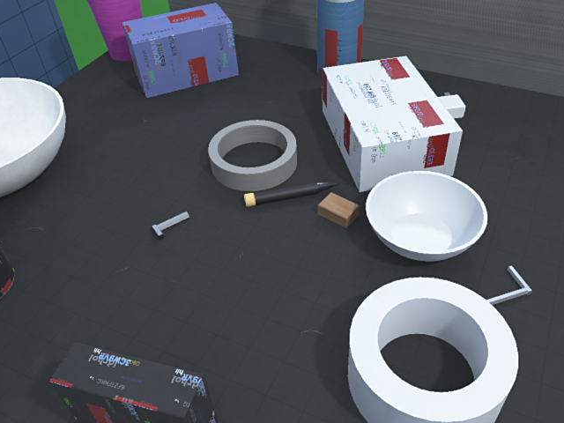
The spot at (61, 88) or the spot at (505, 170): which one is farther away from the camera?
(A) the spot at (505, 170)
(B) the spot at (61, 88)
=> B
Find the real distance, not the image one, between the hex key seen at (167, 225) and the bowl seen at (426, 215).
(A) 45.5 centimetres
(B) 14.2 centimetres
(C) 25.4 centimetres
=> C
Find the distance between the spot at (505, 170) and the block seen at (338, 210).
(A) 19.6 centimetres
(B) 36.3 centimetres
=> A
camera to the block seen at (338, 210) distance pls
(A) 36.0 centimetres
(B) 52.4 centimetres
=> B
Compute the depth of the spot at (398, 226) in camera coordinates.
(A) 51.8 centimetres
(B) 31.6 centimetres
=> A
